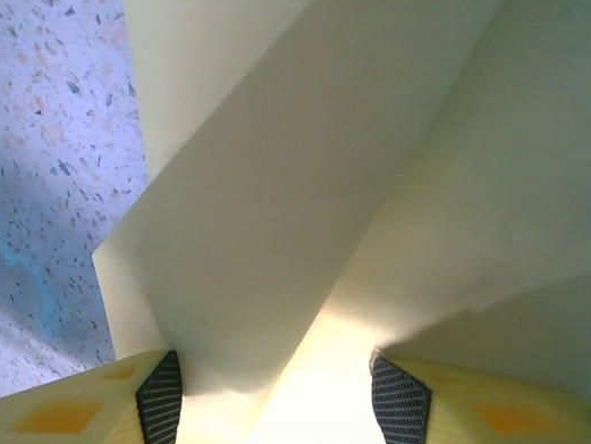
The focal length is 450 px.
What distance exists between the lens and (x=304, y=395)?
107mm

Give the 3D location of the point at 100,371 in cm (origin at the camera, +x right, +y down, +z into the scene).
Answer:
(-3.5, 2.7, 7.8)

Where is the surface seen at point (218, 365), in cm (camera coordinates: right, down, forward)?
(-1.9, 3.4, 10.7)

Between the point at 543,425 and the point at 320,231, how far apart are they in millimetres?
45

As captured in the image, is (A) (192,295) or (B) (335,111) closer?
(B) (335,111)

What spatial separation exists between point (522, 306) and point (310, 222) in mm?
38

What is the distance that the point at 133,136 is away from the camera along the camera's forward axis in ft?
0.33

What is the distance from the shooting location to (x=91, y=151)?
0.11 meters

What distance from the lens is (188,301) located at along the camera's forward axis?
10.4 centimetres

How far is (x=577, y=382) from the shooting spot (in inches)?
2.84

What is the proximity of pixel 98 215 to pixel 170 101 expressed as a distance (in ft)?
0.16

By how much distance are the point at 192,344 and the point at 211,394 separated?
0.01 meters

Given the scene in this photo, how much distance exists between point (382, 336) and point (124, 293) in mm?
68

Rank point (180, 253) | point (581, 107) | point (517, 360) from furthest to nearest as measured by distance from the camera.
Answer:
point (180, 253) > point (517, 360) > point (581, 107)

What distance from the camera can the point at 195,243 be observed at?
0.321 feet

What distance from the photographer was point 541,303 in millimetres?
70

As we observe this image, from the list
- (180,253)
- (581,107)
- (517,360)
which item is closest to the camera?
(581,107)

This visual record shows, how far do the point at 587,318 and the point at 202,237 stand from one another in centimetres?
7.1

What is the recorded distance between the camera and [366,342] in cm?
9.1

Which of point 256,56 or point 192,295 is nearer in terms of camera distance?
point 256,56

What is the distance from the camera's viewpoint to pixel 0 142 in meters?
0.13

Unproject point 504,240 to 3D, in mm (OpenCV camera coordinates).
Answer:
(31, 3, 68)

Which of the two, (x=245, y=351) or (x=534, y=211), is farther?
(x=245, y=351)
